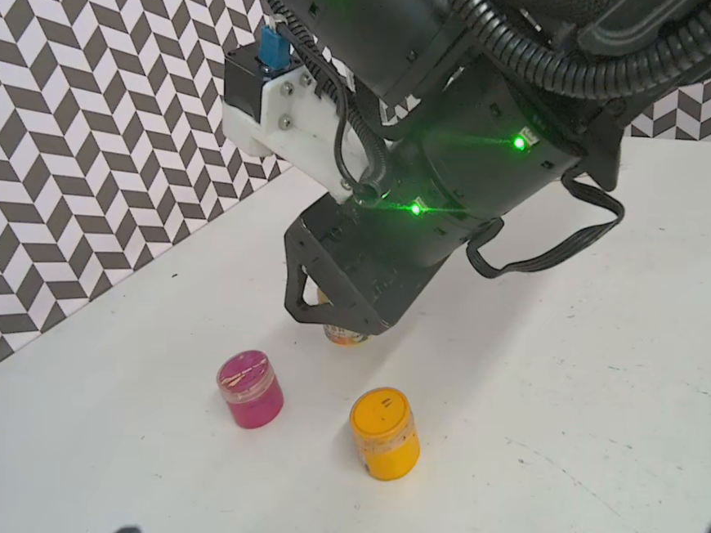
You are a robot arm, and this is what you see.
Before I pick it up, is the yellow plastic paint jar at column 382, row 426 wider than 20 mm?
Yes
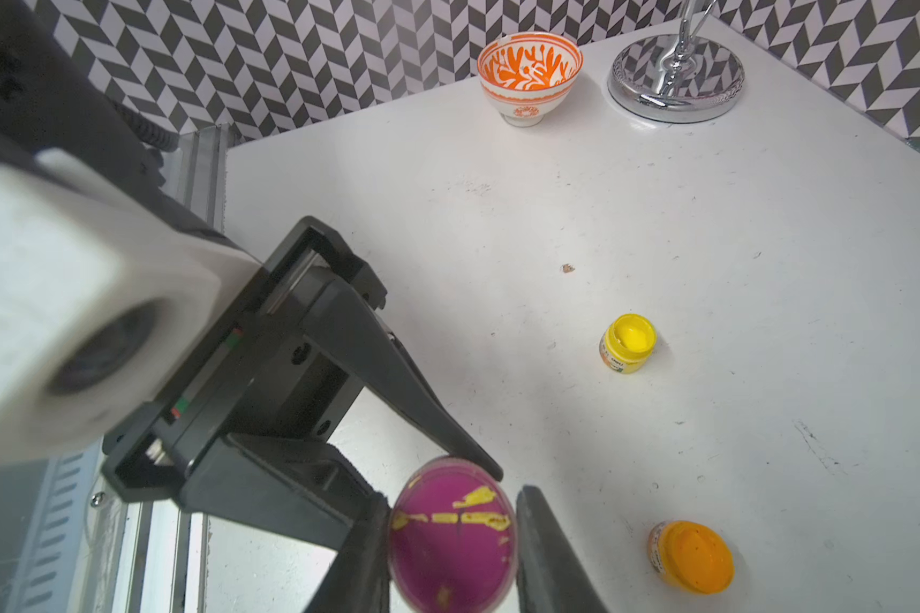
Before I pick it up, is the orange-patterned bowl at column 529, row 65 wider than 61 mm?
Yes
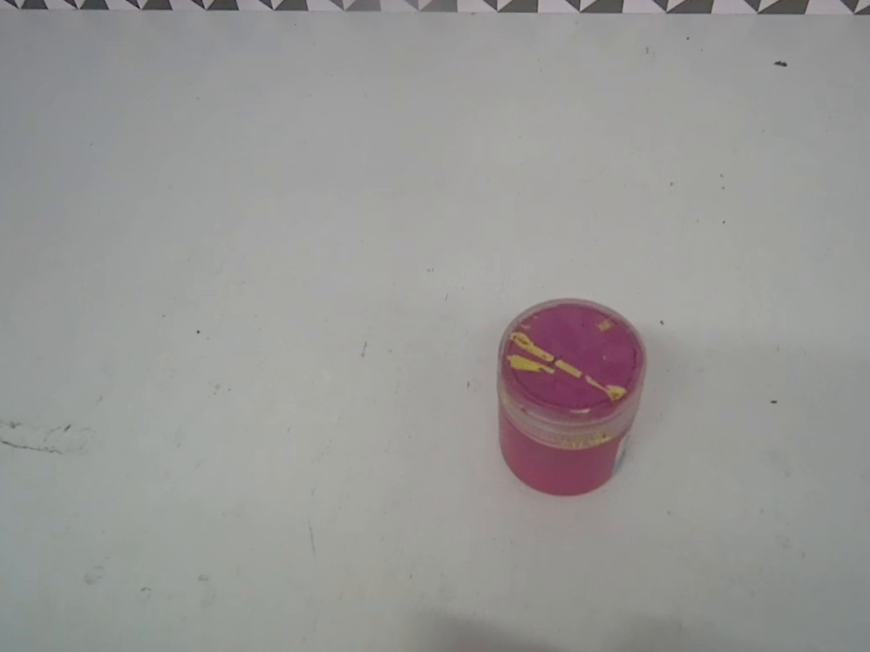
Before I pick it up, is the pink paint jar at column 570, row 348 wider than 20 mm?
Yes
